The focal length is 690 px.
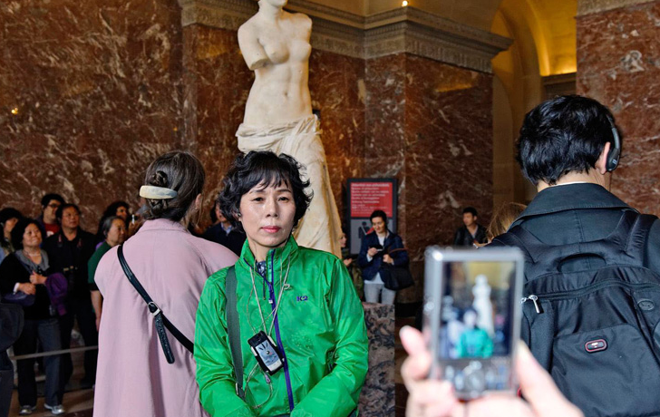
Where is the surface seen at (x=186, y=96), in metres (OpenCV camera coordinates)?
(-2.01, -1.57, 9.74)

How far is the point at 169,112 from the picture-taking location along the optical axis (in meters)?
9.73

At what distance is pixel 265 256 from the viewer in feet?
7.59

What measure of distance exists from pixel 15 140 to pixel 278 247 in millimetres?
7018

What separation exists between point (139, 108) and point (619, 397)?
8.73 metres

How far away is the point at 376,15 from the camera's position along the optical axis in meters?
11.5

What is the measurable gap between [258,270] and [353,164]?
9484 mm

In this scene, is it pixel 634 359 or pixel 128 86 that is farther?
pixel 128 86

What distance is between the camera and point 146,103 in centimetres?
951

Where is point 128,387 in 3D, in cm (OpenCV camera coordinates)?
(-76, 68, 267)

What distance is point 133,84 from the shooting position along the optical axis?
9378 millimetres

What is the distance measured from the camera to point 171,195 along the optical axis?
2777mm

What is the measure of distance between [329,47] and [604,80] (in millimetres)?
4641

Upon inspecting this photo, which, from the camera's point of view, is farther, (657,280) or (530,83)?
(530,83)

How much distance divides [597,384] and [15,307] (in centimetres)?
226

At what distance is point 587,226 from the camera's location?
166 centimetres

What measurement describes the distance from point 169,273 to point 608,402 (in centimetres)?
172

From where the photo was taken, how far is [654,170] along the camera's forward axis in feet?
25.8

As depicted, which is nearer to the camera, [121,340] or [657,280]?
[657,280]

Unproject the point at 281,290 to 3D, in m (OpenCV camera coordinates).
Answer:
(-0.15, 0.26, 2.23)

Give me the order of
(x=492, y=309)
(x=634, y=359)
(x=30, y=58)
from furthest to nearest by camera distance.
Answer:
(x=30, y=58), (x=634, y=359), (x=492, y=309)

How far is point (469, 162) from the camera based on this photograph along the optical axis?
1248 cm

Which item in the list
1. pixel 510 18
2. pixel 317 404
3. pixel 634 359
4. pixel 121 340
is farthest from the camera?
pixel 510 18
